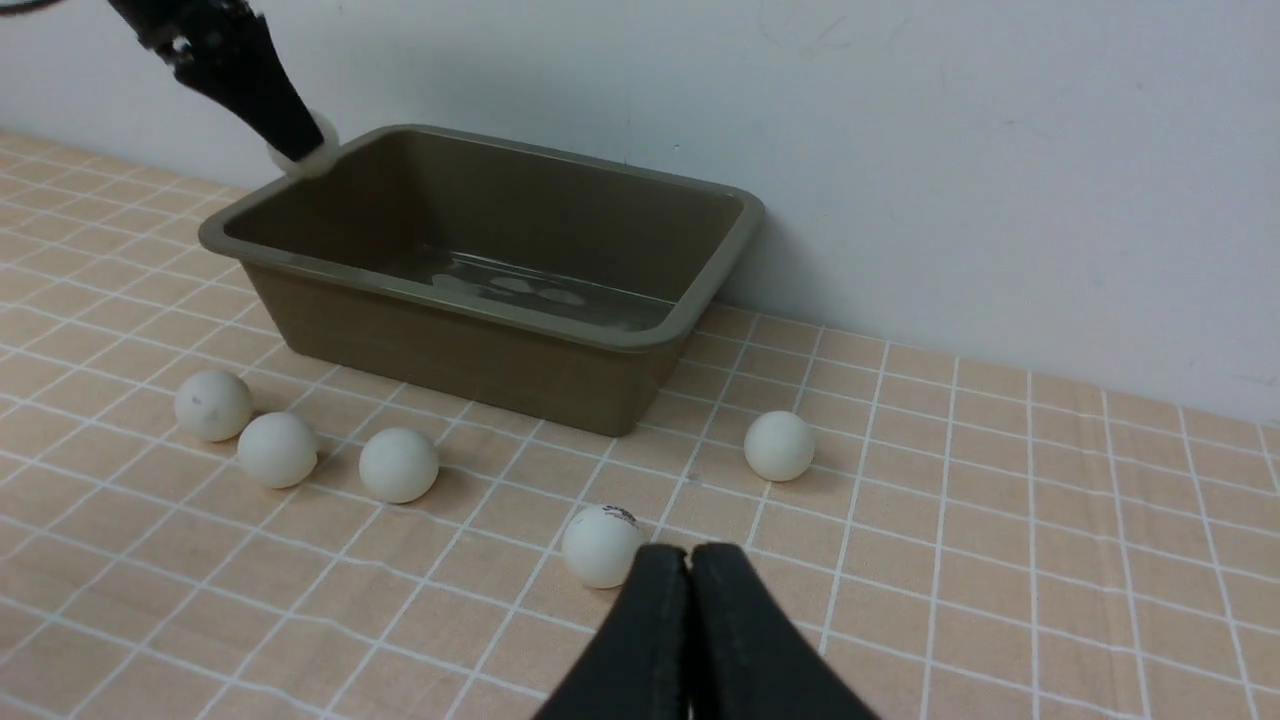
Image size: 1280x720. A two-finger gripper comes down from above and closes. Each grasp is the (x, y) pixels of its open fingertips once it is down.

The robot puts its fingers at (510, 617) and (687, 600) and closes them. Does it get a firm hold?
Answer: No

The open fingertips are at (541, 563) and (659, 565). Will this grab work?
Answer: Yes

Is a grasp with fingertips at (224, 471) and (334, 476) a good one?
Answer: Yes

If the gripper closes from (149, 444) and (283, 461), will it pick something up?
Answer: No

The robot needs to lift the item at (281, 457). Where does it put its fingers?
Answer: [[222, 482], [341, 455]]

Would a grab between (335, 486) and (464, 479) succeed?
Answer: Yes

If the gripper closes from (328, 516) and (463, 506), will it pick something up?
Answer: No

